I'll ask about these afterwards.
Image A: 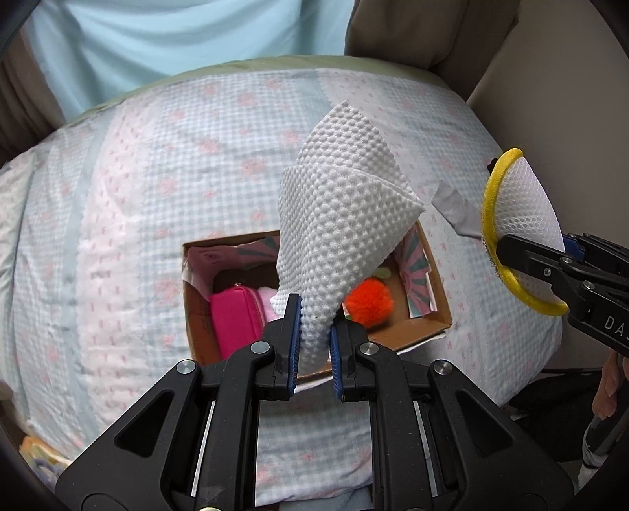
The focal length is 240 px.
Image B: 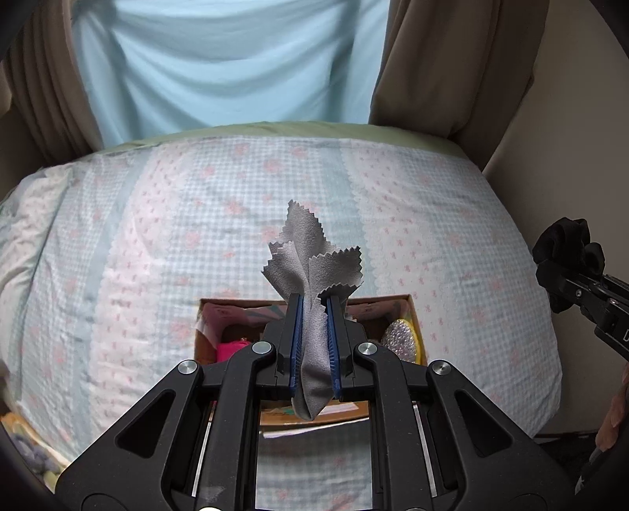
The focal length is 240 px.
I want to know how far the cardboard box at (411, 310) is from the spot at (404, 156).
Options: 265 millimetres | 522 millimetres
522 millimetres

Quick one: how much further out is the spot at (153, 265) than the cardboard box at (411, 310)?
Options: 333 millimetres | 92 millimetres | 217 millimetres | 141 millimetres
92 millimetres

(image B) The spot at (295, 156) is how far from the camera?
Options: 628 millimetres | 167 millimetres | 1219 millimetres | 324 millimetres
628 millimetres

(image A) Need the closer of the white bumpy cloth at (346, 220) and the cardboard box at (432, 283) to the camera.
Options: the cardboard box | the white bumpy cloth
the white bumpy cloth

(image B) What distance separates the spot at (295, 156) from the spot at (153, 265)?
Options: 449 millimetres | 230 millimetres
449 millimetres

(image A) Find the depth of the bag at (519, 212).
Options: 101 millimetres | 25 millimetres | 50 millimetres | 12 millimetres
101 millimetres

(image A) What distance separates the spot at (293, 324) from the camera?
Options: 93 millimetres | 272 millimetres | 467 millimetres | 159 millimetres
93 millimetres

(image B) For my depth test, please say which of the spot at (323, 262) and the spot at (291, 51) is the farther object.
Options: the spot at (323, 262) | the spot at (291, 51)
the spot at (291, 51)

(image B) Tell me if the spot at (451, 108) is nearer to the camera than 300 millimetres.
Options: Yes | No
No

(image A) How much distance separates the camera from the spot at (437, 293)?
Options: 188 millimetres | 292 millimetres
292 millimetres

